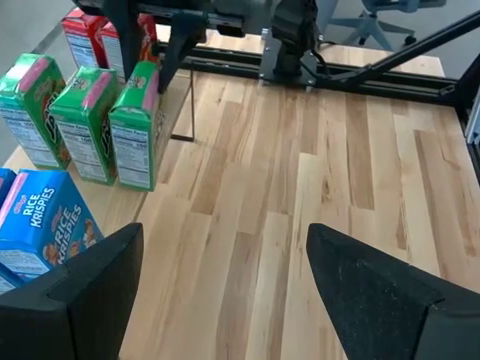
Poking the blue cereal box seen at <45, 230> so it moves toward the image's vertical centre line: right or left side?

Left

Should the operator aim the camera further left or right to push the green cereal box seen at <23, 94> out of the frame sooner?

Right

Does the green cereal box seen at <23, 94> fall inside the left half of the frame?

Yes

